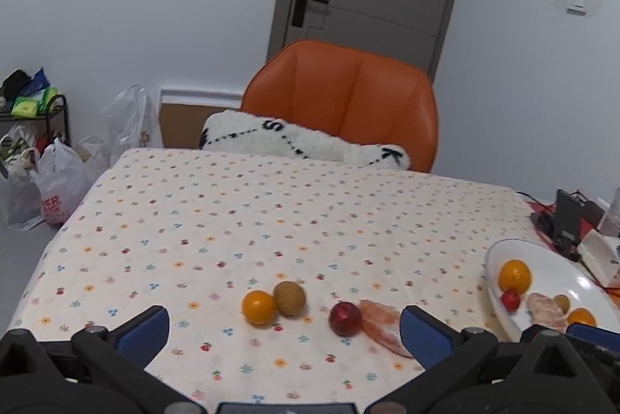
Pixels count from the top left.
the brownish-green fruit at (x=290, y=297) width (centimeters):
2.5
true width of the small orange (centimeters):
2.5
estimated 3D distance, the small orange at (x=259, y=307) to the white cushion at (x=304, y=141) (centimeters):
57.0
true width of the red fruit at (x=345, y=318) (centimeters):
2.5
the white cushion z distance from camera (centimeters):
75.8
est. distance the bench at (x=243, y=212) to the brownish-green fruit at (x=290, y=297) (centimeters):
14.4
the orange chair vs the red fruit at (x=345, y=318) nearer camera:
red fruit
